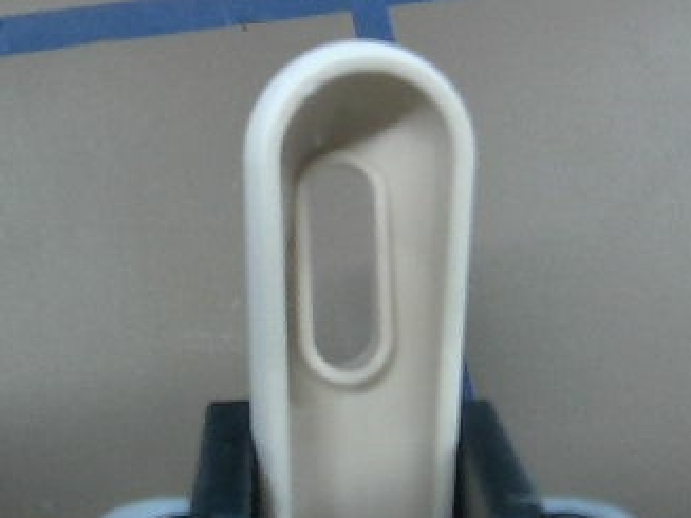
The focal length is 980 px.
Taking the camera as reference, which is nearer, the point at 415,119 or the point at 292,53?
the point at 415,119

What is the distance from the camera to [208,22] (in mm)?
241

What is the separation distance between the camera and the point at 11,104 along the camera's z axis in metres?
0.228

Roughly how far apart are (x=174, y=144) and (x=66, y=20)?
0.134ft

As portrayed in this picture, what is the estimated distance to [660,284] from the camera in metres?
0.254

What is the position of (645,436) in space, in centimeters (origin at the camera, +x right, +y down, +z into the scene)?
(7.3, 4.3, 24.6)

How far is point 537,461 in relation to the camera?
0.239 m

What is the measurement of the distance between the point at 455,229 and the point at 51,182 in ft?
0.390

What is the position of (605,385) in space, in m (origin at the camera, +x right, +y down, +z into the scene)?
(0.064, 0.031, 0.246)

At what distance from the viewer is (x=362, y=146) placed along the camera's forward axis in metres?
0.157

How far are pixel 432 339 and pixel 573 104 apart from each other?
0.129m

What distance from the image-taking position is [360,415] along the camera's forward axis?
0.519 ft

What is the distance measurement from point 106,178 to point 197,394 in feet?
0.182

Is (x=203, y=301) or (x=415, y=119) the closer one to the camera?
(x=415, y=119)

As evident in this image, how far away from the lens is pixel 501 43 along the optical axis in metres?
0.257

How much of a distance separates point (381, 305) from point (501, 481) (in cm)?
3.9

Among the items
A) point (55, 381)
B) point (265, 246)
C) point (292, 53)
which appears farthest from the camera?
point (292, 53)

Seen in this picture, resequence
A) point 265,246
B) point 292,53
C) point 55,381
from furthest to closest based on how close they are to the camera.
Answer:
point 292,53
point 55,381
point 265,246

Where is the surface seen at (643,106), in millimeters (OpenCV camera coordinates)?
(78, -40, 263)

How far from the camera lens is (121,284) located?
0.226 meters

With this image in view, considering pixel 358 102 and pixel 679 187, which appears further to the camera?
pixel 679 187

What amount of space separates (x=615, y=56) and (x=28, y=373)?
170 millimetres

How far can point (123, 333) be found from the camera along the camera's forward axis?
8.83 inches
